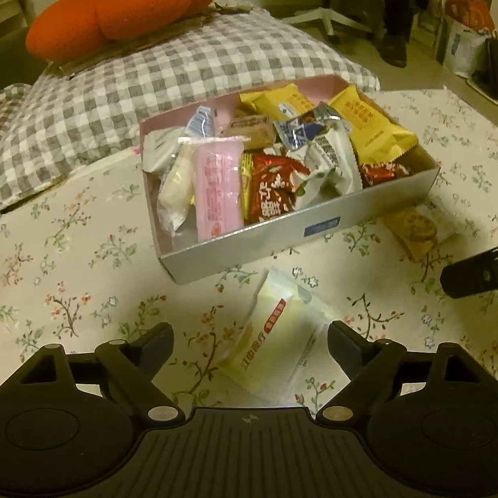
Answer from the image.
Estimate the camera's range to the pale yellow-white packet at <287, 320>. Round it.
20 centimeters
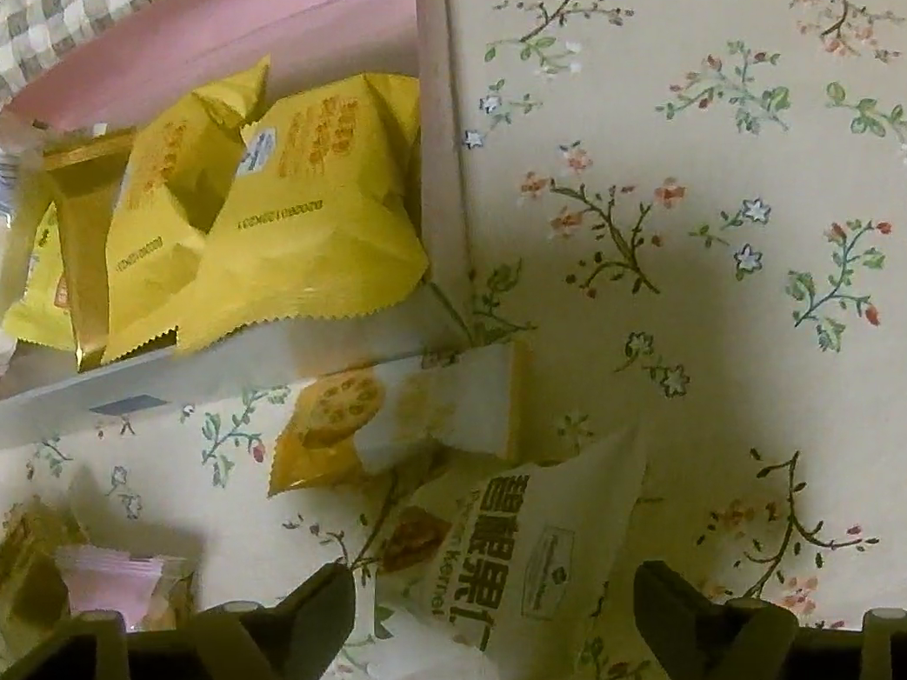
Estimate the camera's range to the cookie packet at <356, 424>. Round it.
17 centimeters
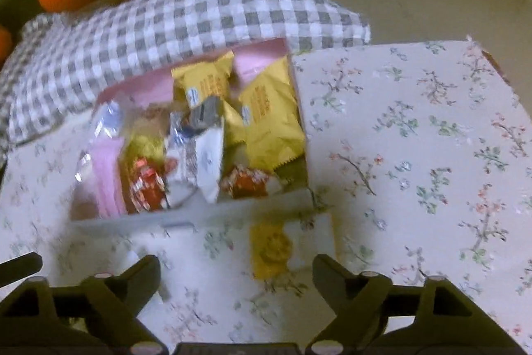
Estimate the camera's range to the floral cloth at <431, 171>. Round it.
25 centimeters
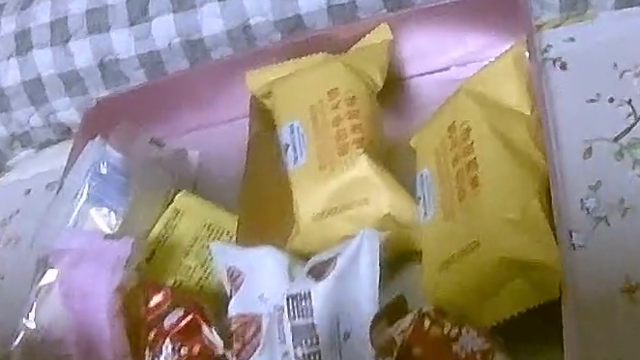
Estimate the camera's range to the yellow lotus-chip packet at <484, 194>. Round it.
25 centimeters
